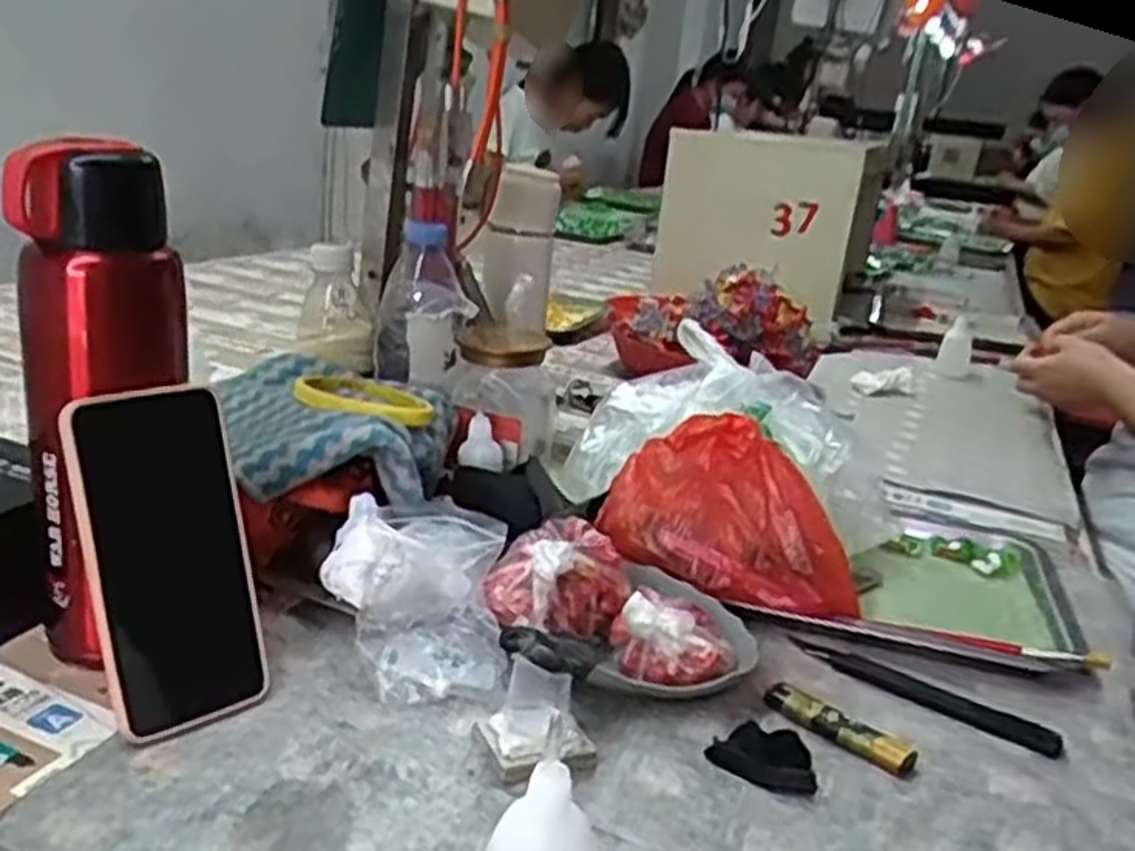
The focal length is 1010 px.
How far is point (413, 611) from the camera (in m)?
0.534
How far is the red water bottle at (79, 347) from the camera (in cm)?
50.7
